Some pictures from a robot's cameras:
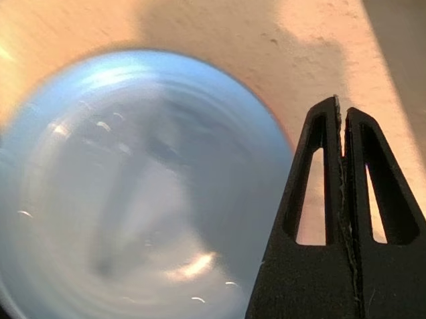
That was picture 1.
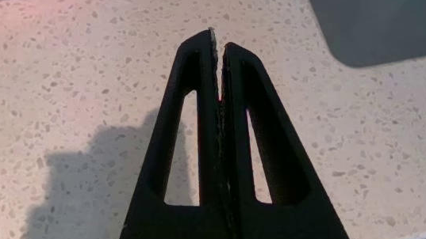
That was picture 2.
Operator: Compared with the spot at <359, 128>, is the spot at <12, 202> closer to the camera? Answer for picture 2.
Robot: yep
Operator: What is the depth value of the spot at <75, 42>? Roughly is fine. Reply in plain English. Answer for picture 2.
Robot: From where the picture was taken, the spot at <75, 42> is about 0.28m away.
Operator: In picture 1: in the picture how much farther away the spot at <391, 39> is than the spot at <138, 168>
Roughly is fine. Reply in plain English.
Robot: The extra depth of the spot at <391, 39> over the spot at <138, 168> is 0.17m.
